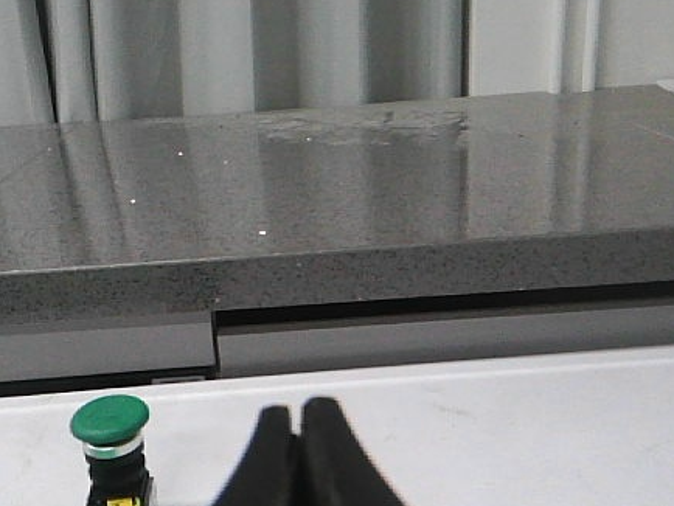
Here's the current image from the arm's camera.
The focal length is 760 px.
0.02 m: is the green button near (107, 419) wider than that?
1) No 2) Yes
2
From the camera, how far is the green button near (107, 419)?
1) 0.19 m 2) 0.38 m 3) 0.27 m
2
